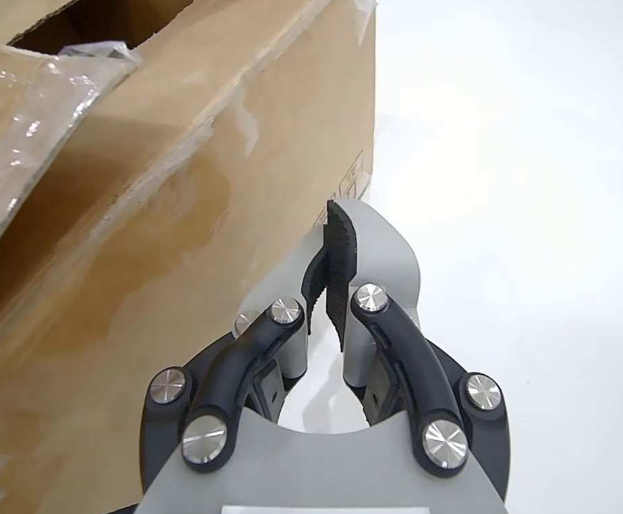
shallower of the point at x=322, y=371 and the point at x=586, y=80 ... point at x=322, y=371
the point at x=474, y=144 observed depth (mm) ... 258
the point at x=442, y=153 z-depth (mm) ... 261
